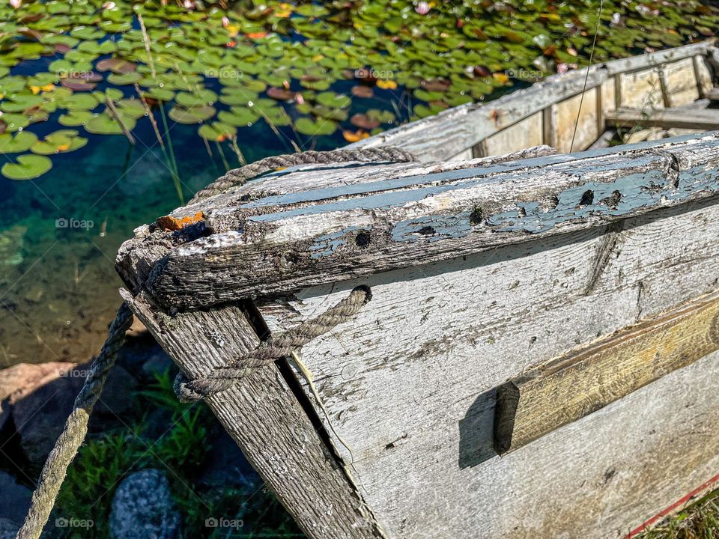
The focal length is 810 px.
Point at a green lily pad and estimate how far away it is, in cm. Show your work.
Position in the image: (59, 142)
Edge pixels: (31, 148), (86, 138)
Apparent span = sqrt((86 - 31)^2 + (148 - 138)^2) = 56 px
True span ≈ 14.0 cm
Depth = focal length * true span / apparent span = 810 * 14.0 / 56 = 202.5 cm
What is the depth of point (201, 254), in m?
0.741
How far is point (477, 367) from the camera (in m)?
0.967
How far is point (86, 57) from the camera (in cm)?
231.0
